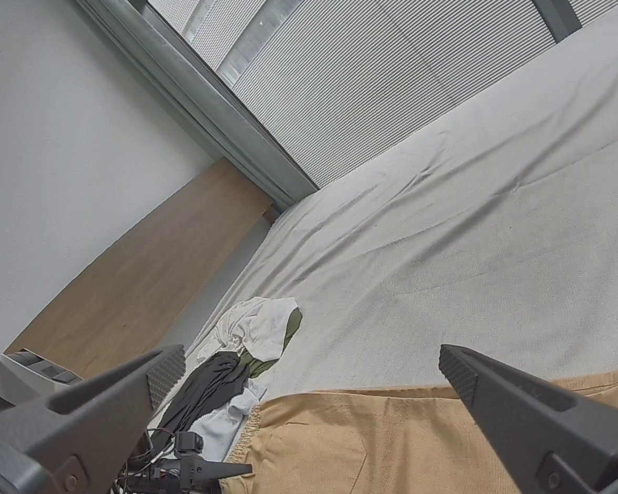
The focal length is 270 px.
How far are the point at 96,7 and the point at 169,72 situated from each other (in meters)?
0.718

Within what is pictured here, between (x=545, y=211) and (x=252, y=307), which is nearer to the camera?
(x=545, y=211)

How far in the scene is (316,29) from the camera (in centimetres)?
96.3

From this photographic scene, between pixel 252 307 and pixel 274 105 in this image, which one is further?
pixel 274 105

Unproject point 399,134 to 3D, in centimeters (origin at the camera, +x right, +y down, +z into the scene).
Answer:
(41.5, -50.7, 114.2)

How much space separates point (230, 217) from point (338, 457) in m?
1.229

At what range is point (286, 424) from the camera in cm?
34.8

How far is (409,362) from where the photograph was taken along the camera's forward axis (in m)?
0.327

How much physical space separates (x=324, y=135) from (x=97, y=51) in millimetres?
1474

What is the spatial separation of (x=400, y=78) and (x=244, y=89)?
0.810m

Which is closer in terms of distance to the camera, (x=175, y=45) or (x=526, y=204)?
(x=526, y=204)

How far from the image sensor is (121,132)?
45.19 inches

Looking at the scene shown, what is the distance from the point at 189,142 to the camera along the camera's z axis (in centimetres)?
141.7

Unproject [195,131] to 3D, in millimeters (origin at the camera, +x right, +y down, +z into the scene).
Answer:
(-646, -635, 1379)

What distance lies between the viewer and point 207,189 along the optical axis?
1.322 meters

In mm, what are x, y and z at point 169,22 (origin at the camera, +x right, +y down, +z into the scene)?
(-816, -1262, 1145)

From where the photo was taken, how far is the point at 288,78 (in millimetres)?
1164

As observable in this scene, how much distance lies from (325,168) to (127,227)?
1016 millimetres

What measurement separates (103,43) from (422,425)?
7.068ft

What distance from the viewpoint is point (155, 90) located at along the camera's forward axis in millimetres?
1274

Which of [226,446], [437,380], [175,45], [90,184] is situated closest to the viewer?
[437,380]

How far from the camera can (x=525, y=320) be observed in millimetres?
242

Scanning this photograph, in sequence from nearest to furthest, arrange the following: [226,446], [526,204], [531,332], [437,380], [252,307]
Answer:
[531,332], [437,380], [526,204], [226,446], [252,307]
